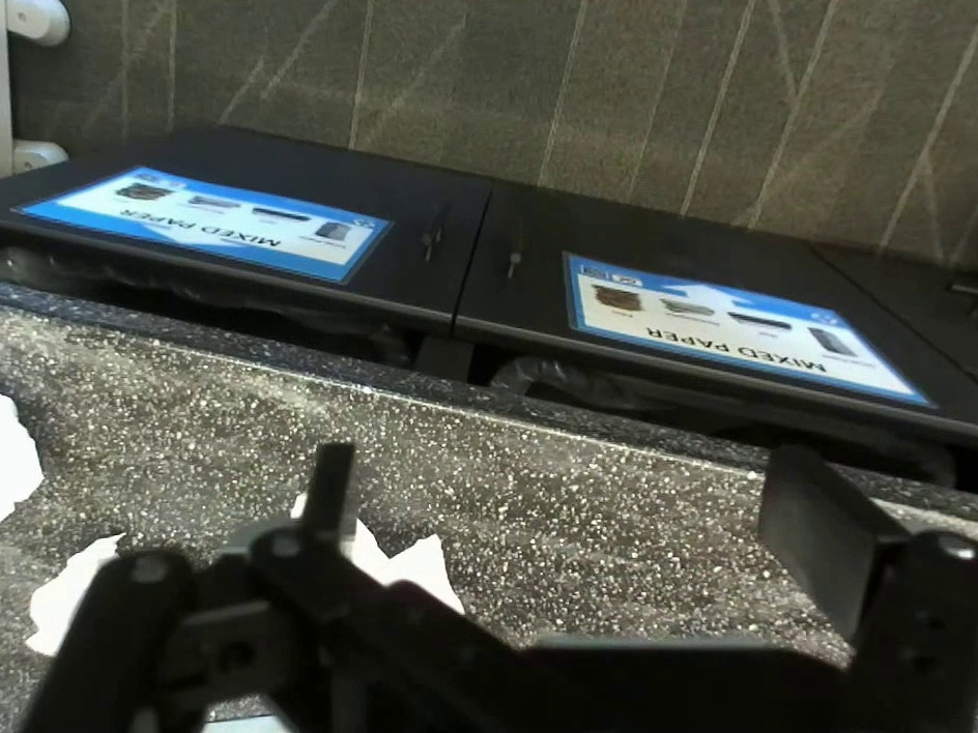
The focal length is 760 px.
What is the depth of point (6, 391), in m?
0.468
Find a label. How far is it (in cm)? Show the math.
Pixel: (288, 234)
Opposite edges: (78, 190), (367, 251)
Apparent size = sqrt((367 - 78)^2 + (251 - 190)^2) = 295 px
True size ≈ 28.1 cm
Depth = focal length * true size / apparent size = 760 * 28.1 / 295 = 72.4 cm
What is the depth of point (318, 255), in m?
0.670
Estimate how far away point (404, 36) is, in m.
1.150
